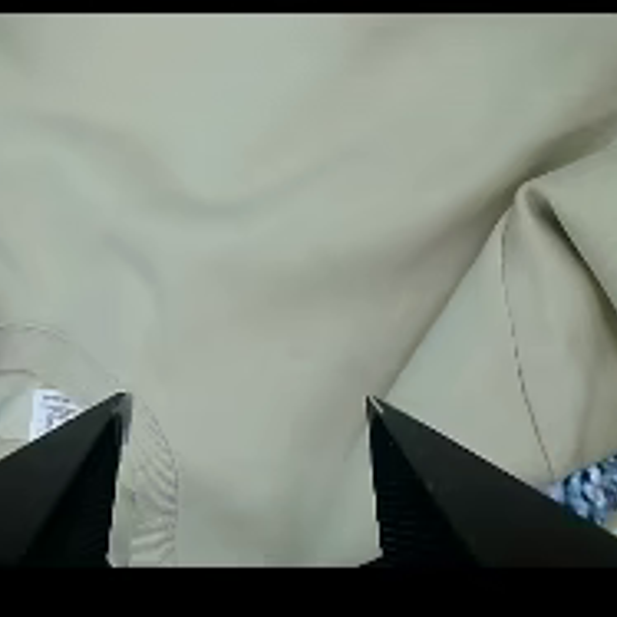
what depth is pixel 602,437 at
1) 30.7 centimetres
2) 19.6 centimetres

1) 30.7 centimetres

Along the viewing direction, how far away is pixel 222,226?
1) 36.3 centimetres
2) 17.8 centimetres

1) 36.3 centimetres

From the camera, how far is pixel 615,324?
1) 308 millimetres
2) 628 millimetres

1) 308 millimetres

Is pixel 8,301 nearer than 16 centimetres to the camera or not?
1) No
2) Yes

1) No

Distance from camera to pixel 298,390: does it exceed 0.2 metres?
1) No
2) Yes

2) Yes

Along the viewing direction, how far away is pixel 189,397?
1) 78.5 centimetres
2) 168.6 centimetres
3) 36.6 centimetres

3) 36.6 centimetres

